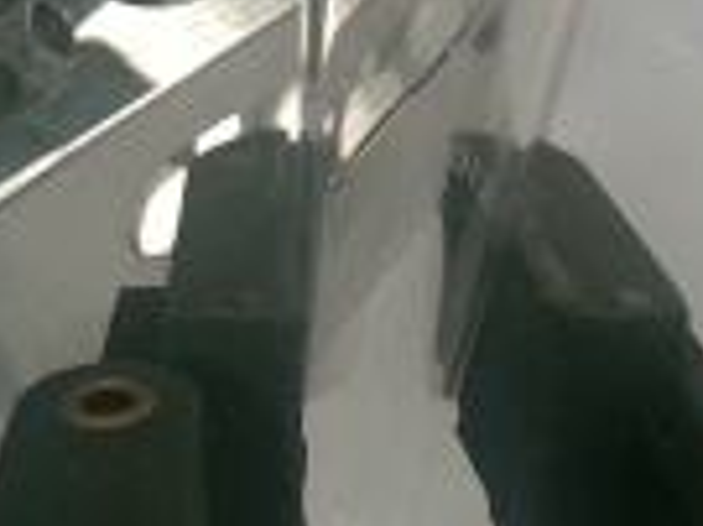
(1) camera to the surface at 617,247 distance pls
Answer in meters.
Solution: approx. 0.086 meters
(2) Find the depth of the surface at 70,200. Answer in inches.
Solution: approx. 4.6 inches
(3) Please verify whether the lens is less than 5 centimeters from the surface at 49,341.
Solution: no
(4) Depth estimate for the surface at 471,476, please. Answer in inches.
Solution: approx. 6.7 inches
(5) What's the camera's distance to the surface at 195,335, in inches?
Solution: approx. 3.1 inches
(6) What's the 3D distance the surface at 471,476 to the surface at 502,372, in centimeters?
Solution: approx. 8.6 centimeters
